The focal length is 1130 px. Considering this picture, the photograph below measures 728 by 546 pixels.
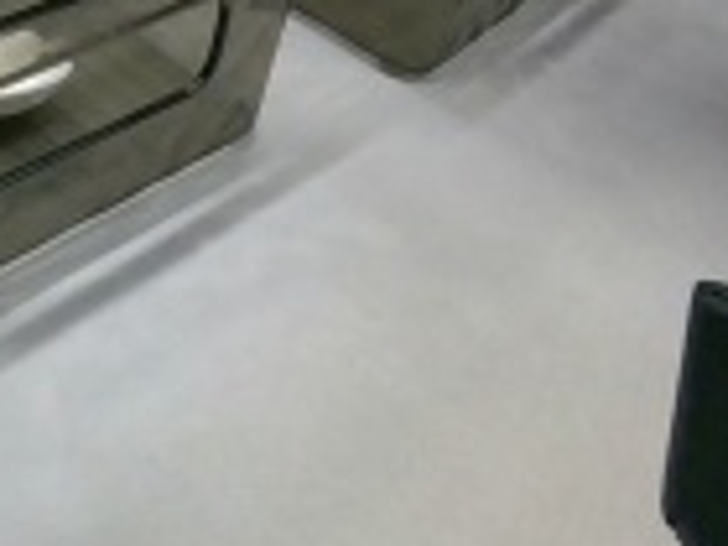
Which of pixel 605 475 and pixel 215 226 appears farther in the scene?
pixel 215 226

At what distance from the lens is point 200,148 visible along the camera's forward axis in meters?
0.311

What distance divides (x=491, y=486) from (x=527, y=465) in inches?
0.48

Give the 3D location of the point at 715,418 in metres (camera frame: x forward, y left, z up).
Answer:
(0.098, -0.028, -0.012)

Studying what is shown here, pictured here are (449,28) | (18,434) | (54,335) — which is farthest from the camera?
(449,28)

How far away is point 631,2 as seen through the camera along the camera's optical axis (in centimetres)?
44.8

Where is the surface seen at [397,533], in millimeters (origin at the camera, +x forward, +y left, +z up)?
(251, -6, -57)

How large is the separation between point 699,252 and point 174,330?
0.536ft

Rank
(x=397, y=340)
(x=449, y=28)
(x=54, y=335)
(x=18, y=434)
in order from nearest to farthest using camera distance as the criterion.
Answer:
(x=18, y=434)
(x=54, y=335)
(x=397, y=340)
(x=449, y=28)

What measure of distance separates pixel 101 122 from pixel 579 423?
0.151 m

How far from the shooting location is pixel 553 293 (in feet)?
1.053

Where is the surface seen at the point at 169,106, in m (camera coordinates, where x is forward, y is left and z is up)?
(0.282, 0.050, 0.042)

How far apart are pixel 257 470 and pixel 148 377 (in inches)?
1.35

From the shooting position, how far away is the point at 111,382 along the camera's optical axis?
0.839 feet

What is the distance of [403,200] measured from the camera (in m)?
0.331

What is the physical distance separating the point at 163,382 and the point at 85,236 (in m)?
0.049

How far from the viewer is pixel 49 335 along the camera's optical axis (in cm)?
26.0

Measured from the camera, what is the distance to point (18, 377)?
24.9 cm

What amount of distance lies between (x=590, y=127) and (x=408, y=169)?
7.4 centimetres

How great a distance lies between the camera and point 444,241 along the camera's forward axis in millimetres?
323

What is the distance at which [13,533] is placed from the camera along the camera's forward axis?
0.222m

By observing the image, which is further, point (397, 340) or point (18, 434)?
point (397, 340)
